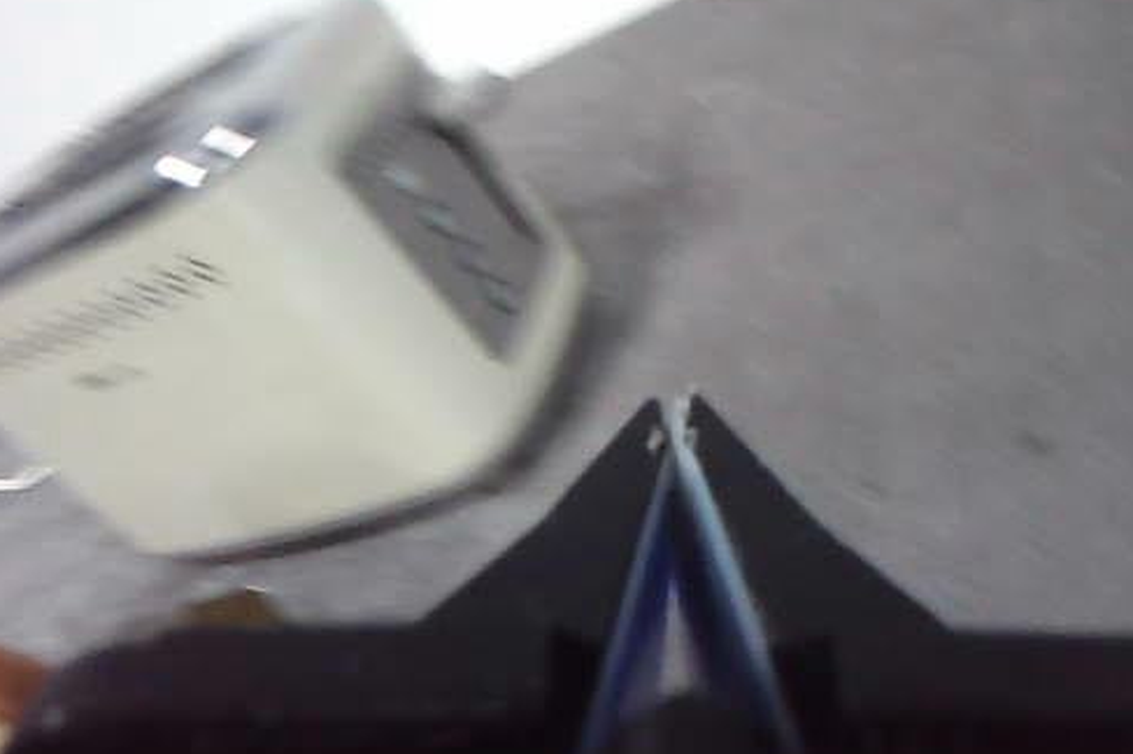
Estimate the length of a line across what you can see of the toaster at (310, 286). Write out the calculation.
Actual span ≈ 23.5 cm
Opposite edges: (52, 471), (491, 157)
Apparent span = √((491 - 52)² + (471 - 157)²) = 540 px
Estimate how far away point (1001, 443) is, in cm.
31.7
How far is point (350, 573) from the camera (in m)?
0.436
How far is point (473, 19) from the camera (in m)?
0.825
